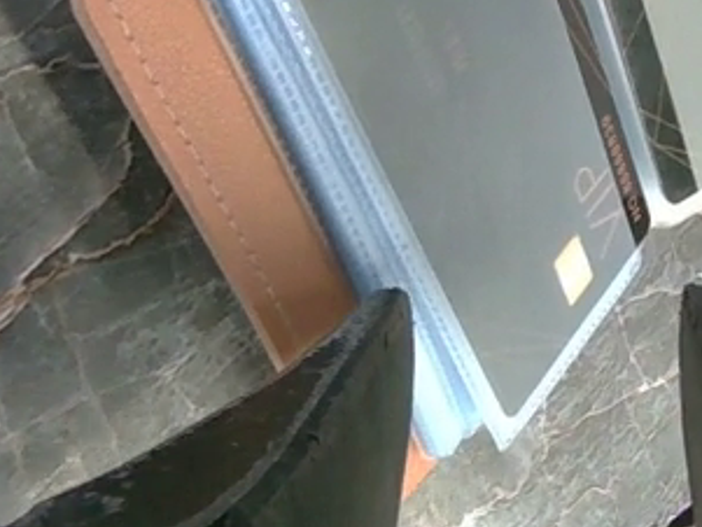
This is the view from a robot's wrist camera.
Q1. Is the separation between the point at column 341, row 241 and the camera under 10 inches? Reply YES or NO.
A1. YES

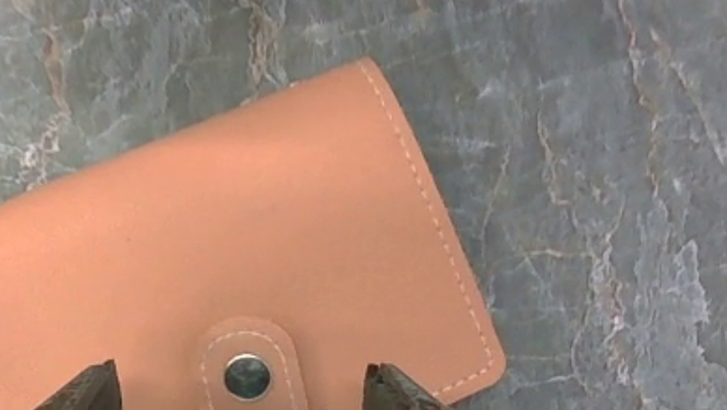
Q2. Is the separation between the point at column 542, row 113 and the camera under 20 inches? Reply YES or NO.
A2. YES

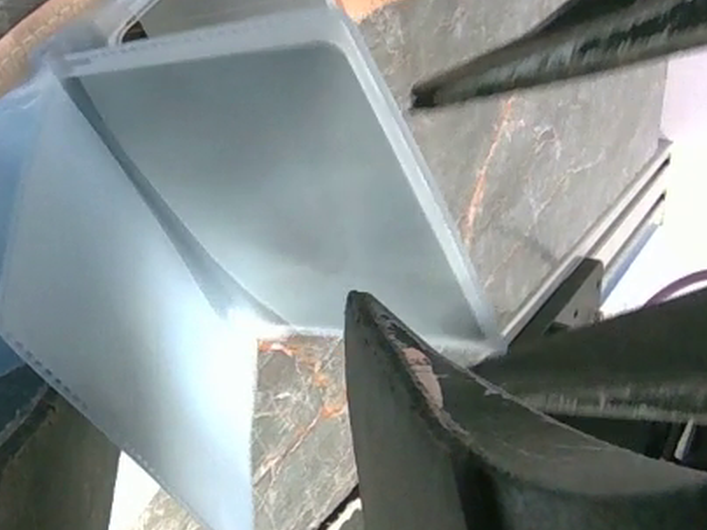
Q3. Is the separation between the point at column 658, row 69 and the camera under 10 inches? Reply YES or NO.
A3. NO

